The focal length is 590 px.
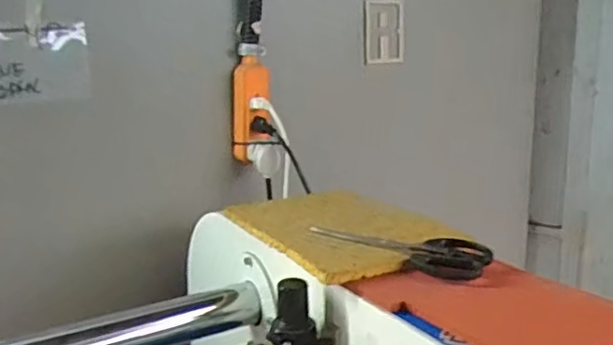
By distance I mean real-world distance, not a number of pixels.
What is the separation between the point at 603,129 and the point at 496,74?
0.316 metres

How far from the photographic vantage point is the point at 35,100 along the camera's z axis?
0.853 meters

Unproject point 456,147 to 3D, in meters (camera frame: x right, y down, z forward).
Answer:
(0.341, -0.056, 1.331)

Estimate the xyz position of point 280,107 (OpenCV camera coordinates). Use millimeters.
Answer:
(-44, -111, 1004)

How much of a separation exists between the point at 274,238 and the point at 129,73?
0.480 metres

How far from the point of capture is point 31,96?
33.25 inches

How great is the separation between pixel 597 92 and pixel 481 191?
1.261 feet

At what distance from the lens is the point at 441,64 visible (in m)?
1.278

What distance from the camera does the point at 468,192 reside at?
1353 millimetres

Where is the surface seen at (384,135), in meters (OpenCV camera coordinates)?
(0.161, -0.076, 1.206)

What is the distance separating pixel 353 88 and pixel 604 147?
72.2 centimetres

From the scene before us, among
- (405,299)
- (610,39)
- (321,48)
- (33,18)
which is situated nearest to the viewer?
(405,299)

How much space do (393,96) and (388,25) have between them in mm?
141

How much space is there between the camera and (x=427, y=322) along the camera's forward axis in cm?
44.6

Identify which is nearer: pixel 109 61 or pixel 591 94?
pixel 109 61

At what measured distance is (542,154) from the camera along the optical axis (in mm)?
1509

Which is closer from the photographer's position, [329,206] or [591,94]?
[329,206]

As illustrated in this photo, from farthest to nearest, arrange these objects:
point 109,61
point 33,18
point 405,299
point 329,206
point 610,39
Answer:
point 610,39 > point 109,61 > point 33,18 > point 329,206 > point 405,299

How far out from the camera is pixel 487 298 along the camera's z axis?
48.1cm

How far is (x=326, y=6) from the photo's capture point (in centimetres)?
104.6

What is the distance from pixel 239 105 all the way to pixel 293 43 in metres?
0.142

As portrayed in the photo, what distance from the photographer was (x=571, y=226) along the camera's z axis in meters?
1.504

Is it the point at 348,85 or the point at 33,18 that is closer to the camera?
the point at 33,18
